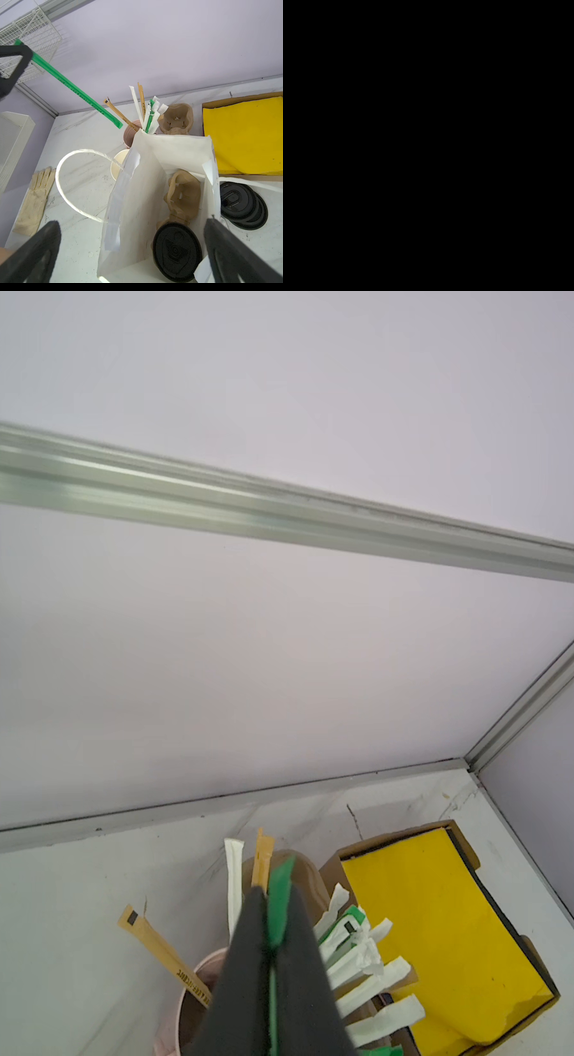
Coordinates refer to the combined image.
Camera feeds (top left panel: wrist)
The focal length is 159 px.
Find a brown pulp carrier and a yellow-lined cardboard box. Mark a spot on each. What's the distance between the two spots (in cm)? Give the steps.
Brown pulp carrier: pixel (183, 193), depth ≈ 43.6 cm
Yellow-lined cardboard box: pixel (255, 137), depth ≈ 40.7 cm
Gap in the image plane ≈ 22.6 cm
Depth gap = 43.6 - 40.7 = 2.9 cm
Total distance = √(gap in the image plane² + depth gap²) = √(22.6² + 2.9²) = 22.8 cm
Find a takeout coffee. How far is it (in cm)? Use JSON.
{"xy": [176, 249], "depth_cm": 28.8}
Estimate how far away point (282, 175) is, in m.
0.346
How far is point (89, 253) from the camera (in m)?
0.479
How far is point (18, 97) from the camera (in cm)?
74.9
